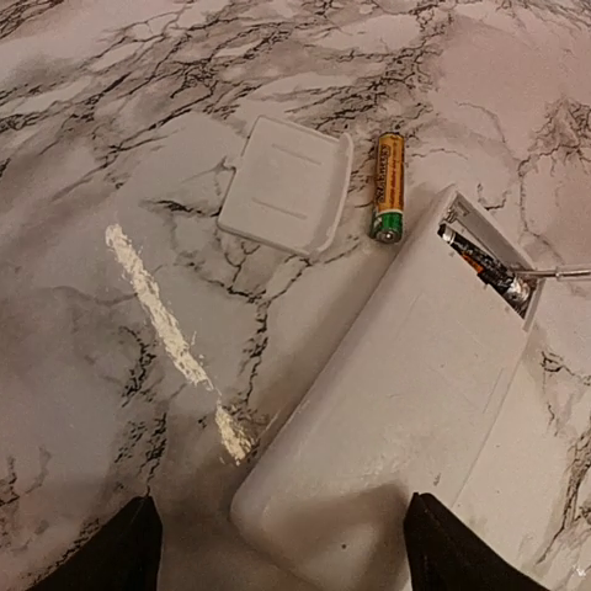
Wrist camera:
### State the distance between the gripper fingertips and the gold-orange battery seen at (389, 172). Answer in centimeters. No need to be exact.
Approx. 11 centimetres

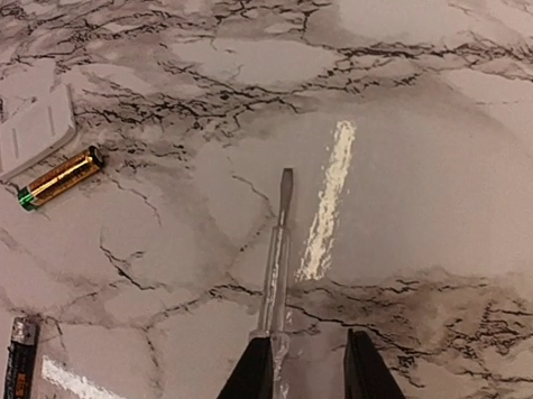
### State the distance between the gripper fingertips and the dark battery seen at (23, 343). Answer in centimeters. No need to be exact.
Approx. 12 centimetres

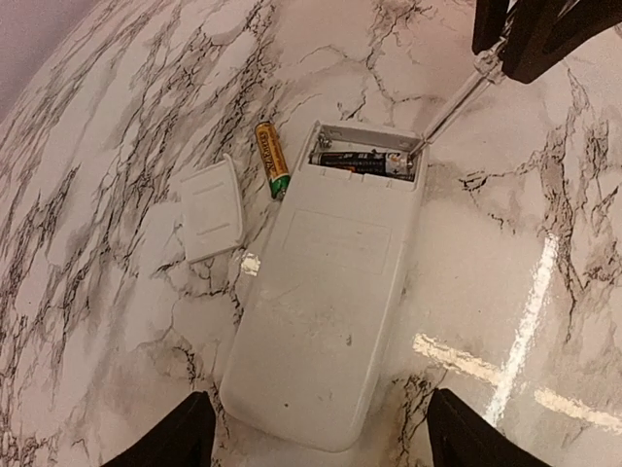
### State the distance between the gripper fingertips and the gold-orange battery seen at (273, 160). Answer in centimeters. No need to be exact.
Approx. 11 centimetres

